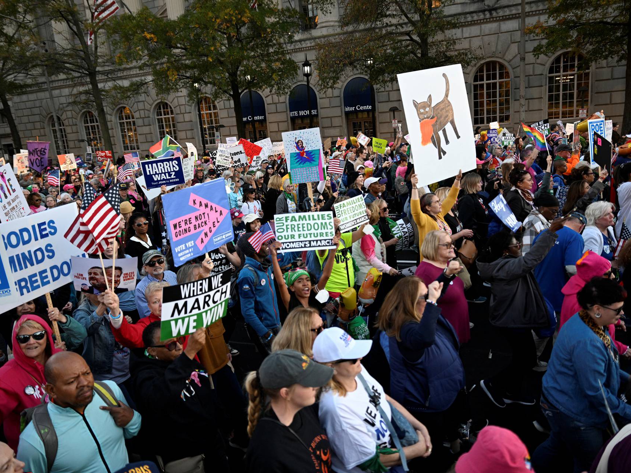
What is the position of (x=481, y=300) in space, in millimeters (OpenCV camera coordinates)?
(2653, 1024, 7633)

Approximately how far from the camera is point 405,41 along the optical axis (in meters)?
25.0

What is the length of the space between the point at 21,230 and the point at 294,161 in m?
5.92

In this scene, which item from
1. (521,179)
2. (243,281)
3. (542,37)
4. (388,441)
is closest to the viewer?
(388,441)

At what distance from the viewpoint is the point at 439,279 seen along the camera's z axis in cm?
438

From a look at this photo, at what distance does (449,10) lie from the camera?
26.3 meters

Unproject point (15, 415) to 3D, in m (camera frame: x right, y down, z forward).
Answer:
(-2.25, 1.35, 3.56)

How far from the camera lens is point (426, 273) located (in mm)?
4688

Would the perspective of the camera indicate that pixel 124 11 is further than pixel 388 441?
Yes

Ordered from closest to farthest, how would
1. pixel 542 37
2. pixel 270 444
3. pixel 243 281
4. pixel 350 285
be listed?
1. pixel 270 444
2. pixel 243 281
3. pixel 350 285
4. pixel 542 37

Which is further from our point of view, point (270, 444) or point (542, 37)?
point (542, 37)

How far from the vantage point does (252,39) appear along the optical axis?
25.3m

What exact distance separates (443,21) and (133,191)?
16631mm

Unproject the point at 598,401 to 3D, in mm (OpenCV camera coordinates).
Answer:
(1889, 1104, 3198)

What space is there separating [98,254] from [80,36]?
91.1 feet

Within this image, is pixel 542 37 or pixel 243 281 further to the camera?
pixel 542 37

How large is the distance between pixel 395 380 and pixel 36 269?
3.28 meters

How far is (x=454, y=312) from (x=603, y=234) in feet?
7.83

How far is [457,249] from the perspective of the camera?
7.07 meters

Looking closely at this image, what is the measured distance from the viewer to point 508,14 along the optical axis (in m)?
25.1

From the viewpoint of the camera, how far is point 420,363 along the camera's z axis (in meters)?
3.62

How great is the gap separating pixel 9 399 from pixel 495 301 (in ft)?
14.2

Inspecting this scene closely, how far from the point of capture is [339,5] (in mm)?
29450
